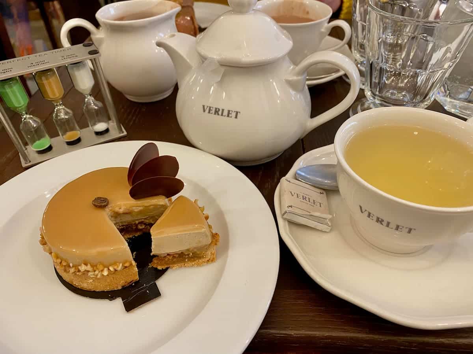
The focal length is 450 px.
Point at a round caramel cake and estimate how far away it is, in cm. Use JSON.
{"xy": [121, 217], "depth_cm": 26.3}
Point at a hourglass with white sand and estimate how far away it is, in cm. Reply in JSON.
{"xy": [90, 102], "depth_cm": 32.7}
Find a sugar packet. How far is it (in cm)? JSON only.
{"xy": [304, 204], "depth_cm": 23.6}
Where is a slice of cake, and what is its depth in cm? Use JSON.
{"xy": [183, 236], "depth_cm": 24.0}
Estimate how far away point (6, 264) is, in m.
0.244
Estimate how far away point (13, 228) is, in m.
0.260
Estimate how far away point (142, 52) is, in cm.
32.2
